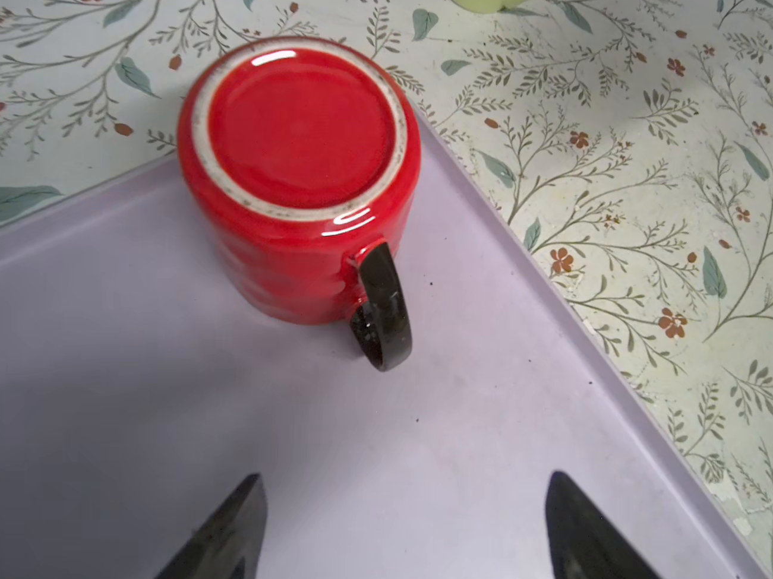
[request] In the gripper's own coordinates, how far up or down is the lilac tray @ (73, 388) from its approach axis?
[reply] Go 0.031 metres down.
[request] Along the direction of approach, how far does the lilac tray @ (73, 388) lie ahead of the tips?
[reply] Approx. 0.071 metres.
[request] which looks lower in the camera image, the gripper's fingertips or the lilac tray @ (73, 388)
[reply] The gripper's fingertips are lower in the camera image.
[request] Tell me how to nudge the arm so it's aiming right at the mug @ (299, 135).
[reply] Adjust 0.034 metres left and 0.064 metres up.
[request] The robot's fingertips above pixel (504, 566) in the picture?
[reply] Yes.
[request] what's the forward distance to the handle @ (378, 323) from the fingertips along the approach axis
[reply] Around 0.062 metres to go.
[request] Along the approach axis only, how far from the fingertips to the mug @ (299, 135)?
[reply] About 0.080 metres.
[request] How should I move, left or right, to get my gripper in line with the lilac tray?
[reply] Looks like left.
